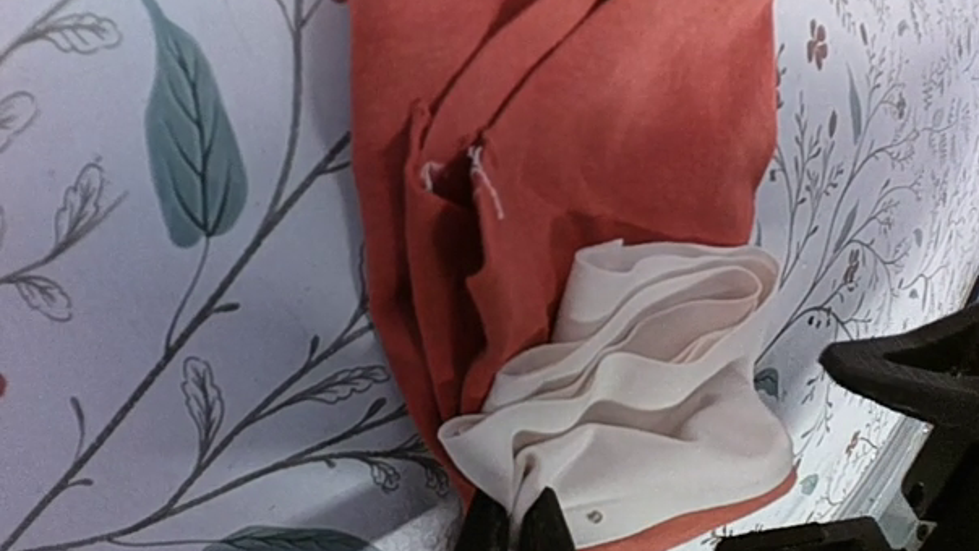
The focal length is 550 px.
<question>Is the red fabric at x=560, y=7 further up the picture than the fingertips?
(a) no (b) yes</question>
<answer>b</answer>
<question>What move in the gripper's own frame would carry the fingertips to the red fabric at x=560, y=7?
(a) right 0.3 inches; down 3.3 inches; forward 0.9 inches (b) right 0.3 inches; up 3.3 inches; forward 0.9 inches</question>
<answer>b</answer>
